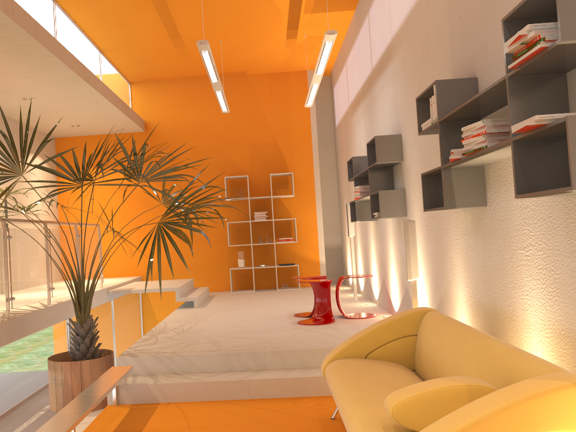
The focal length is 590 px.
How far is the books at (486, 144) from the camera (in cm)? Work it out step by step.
Opposite edges: (463, 143), (508, 138)
True size ≈ 23.0 cm
Size in the image = √((508 − 463)² + (143 − 138)²) = 45 px
Distance = focal length × true size ÷ size in the image = 590 × 23.0 ÷ 45 = 301.6 cm
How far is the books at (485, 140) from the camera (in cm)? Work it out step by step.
Opposite edges: (462, 143), (509, 136)
True size ≈ 24.5 cm
Size in the image = √((509 − 462)² + (143 − 136)²) = 48 px
Distance = focal length × true size ÷ size in the image = 590 × 24.5 ÷ 48 = 301.1 cm
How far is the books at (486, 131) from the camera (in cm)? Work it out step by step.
Opposite edges: (462, 134), (510, 128)
True size ≈ 24.5 cm
Size in the image = √((510 − 462)² + (134 − 128)²) = 48 px
Distance = focal length × true size ÷ size in the image = 590 × 24.5 ÷ 48 = 301.1 cm
